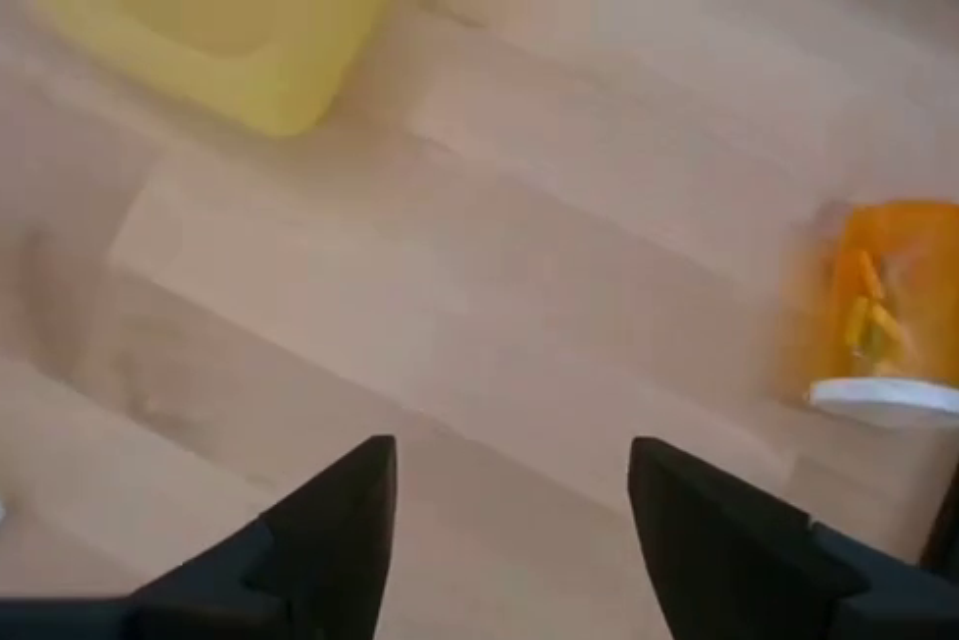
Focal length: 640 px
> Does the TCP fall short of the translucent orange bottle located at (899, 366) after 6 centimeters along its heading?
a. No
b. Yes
b
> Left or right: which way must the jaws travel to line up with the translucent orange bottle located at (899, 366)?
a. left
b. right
b
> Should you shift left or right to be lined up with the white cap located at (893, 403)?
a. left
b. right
b
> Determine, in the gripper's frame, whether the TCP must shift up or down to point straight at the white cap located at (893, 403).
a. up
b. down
b
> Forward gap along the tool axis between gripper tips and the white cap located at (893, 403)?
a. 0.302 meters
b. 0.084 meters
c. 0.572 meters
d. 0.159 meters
b
